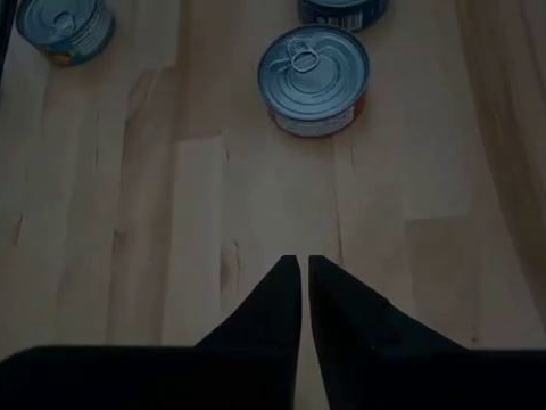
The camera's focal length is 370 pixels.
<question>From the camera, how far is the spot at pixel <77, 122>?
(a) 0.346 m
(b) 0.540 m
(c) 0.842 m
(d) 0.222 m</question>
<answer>(a)</answer>
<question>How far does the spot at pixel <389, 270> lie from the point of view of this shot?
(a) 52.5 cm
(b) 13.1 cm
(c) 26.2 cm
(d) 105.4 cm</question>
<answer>(c)</answer>
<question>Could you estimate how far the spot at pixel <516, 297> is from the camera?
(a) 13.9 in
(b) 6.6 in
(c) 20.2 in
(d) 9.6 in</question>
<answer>(d)</answer>
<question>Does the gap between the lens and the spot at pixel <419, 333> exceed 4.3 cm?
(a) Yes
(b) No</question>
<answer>(a)</answer>
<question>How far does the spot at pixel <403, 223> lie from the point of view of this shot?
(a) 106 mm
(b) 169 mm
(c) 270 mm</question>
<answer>(c)</answer>
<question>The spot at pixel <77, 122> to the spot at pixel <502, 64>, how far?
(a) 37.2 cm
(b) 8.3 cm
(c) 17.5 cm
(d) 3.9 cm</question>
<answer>(a)</answer>
